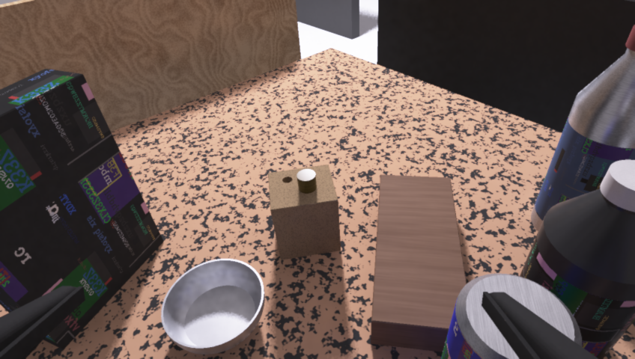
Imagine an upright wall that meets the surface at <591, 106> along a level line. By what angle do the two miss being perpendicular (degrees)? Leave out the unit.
63

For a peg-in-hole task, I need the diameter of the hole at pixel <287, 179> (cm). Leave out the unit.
1.0

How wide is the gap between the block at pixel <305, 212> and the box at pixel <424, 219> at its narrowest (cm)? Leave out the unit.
3.5

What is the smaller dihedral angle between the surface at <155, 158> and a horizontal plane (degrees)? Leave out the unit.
0

